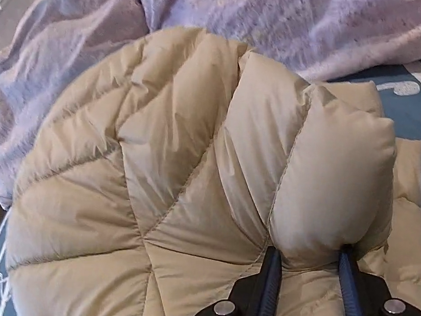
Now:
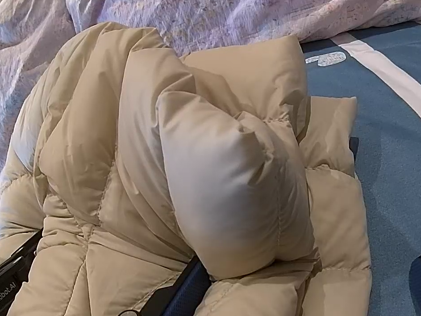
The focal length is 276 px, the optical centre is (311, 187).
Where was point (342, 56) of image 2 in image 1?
[416, 87]
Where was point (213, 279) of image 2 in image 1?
moved
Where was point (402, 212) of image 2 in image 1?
out of view
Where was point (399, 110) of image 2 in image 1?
out of view
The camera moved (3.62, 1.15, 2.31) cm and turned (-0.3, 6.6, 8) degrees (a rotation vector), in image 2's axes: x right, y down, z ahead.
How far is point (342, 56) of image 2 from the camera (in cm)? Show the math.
In image 1: (416, 87)
Lens distortion: too large to triangulate
Depth ~ 27.1 cm
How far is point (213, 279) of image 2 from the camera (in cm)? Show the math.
In image 1: it moved, so can't triangulate
Depth ~ 9.9 cm
